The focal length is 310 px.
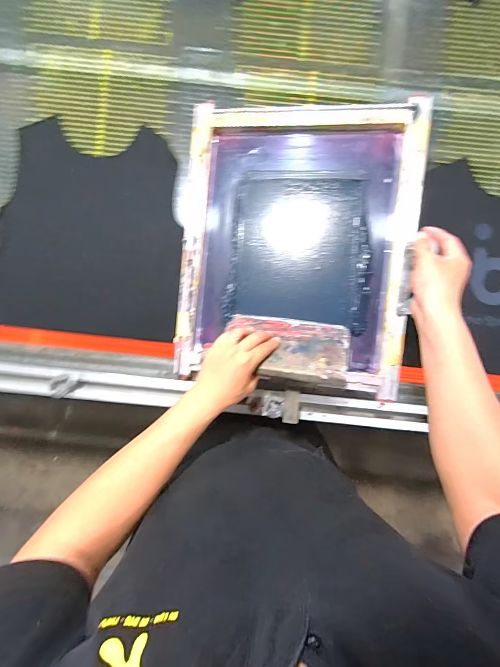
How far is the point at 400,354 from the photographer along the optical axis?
1.726 ft

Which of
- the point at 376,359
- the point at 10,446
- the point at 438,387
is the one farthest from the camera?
the point at 10,446

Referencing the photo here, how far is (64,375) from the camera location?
57.6 centimetres

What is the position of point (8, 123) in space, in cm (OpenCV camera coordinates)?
(-48.3, -42.1, 61.9)

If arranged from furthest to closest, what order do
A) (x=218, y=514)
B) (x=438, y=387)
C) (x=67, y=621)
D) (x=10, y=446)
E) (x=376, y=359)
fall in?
1. (x=10, y=446)
2. (x=376, y=359)
3. (x=438, y=387)
4. (x=218, y=514)
5. (x=67, y=621)

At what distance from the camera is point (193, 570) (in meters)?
0.25

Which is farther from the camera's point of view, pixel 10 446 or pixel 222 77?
pixel 10 446

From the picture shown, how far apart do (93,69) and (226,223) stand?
39.3 centimetres

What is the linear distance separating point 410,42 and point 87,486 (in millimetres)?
938

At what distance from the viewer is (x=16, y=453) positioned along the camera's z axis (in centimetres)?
147.0

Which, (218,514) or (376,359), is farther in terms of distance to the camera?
(376,359)

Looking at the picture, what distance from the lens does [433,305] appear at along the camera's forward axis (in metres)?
0.41

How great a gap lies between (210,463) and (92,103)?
68.8 centimetres

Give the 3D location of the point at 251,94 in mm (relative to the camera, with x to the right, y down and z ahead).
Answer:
(2, -470, 609)

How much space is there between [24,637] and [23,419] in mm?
1531

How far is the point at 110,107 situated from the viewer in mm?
594

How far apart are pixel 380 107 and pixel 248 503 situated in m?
0.64

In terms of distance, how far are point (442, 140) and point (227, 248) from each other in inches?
18.27

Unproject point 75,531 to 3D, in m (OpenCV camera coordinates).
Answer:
(-0.169, 0.192, 0.300)

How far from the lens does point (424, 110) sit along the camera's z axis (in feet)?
1.65

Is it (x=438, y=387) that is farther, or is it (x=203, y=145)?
(x=203, y=145)

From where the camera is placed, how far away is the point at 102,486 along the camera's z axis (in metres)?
0.34

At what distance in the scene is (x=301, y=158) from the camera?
0.56m
